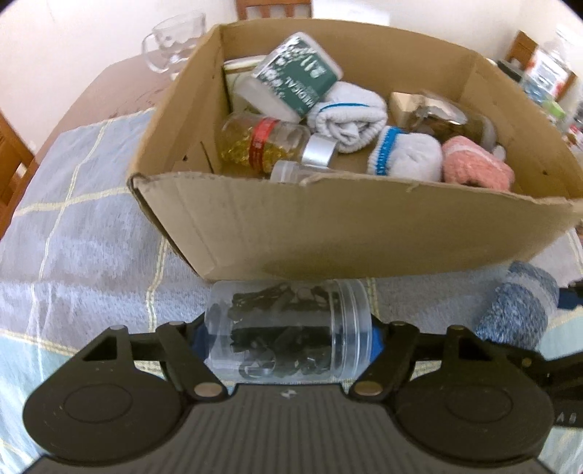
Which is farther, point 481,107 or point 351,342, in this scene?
point 481,107

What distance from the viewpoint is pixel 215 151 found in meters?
0.178

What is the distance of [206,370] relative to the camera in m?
0.067

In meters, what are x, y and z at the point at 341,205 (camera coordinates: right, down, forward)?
(0.019, -0.014, 0.093)

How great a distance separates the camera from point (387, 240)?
0.119 meters

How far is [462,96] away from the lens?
220 mm

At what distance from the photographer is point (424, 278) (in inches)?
6.33

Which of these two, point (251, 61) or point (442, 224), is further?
point (251, 61)

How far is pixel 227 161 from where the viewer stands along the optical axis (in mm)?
186

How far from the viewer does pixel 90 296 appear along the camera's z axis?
6.09 inches

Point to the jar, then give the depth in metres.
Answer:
(288, 328), 0.110 metres

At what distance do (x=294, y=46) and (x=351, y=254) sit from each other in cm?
15.9

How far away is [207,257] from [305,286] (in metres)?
0.050

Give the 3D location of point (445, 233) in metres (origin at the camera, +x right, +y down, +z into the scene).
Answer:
(0.074, -0.006, 0.114)

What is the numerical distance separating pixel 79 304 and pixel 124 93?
322 mm

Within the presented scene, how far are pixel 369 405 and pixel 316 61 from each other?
8.52 inches

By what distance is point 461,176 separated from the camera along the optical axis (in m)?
0.139

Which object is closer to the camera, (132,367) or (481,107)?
(132,367)
